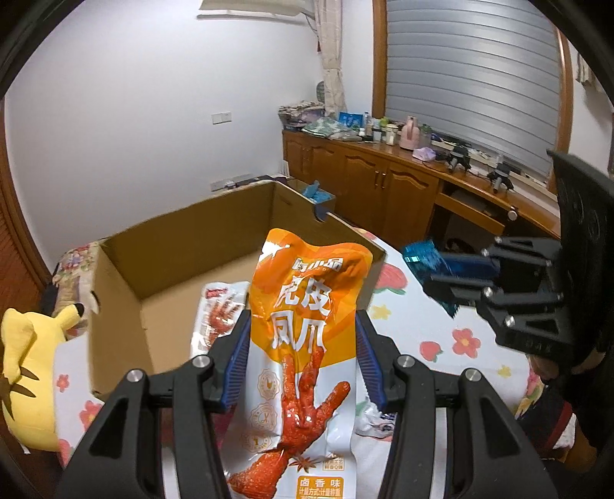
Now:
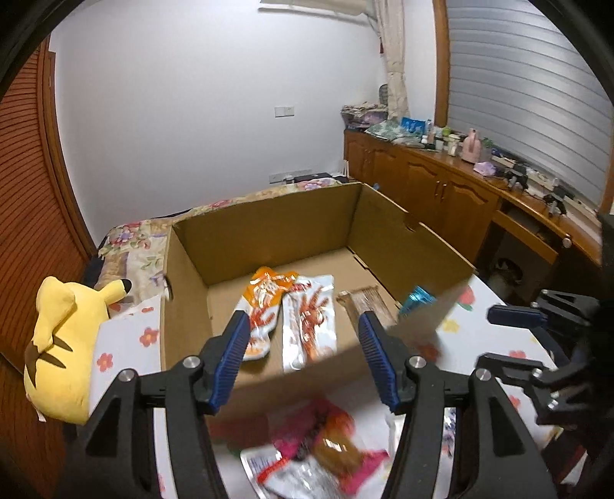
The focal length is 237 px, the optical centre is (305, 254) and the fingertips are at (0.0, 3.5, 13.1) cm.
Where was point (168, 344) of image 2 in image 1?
[98, 358]
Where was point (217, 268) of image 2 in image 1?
[148, 281]
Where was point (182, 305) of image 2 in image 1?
[112, 319]
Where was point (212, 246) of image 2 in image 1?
[139, 260]
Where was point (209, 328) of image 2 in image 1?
[144, 339]
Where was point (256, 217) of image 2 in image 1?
[176, 227]
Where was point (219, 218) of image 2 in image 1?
[141, 232]
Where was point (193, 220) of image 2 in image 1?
[118, 237]
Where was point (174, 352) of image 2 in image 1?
[106, 364]
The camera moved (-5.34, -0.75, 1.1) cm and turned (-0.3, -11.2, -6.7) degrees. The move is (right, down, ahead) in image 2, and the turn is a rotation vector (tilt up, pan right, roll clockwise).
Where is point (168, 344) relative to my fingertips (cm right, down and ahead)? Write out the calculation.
Match in image 1: (98, 358)
Lens distortion: too large to triangulate
Estimated depth ≈ 15.4 cm
Right of the camera ≈ -10.8 cm
Down from the camera ≈ 7.1 cm
From the fingertips = (right, down, depth) - fingertips = (-10.8, 7.1, 15.4) - (0.0, 3.5, 13.1) = (-10.8, 3.6, 2.3) cm
Is that point where the fingertips would close? no
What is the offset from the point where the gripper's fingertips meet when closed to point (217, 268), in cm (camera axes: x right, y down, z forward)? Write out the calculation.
Match in image 1: (148, 281)
Lens distortion: too large to triangulate
Estimated depth ≈ 34.8 cm
Right of the camera ≈ -13.7 cm
Down from the camera ≈ 2.2 cm
From the fingertips = (right, down, depth) - fingertips = (-13.7, 2.2, 34.8) - (0.0, 3.5, 13.1) = (-13.7, -1.3, 21.7) cm
Is that point where the fingertips would close? no
